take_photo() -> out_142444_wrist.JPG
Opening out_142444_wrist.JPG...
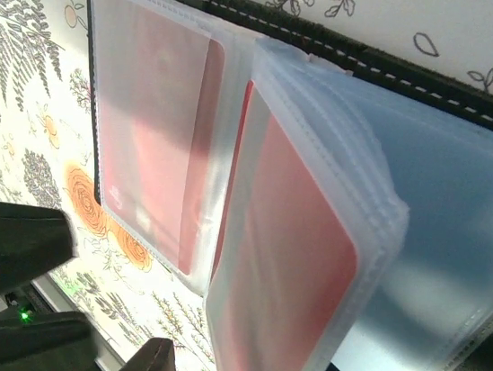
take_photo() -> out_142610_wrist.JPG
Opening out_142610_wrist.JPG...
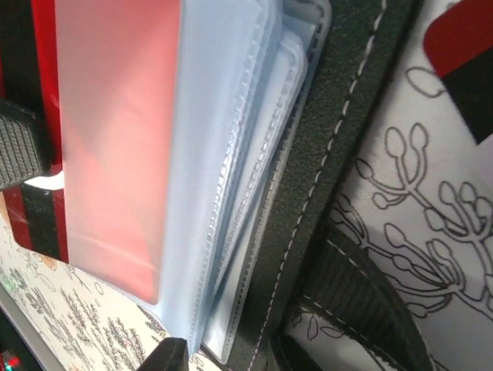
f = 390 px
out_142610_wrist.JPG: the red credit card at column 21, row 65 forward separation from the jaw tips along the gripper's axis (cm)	2.5
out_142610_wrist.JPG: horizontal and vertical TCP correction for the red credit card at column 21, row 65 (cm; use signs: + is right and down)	(-5.1, -6.6)
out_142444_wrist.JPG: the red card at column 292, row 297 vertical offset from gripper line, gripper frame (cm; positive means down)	-2.9
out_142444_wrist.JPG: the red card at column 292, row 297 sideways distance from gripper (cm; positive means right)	+1.1
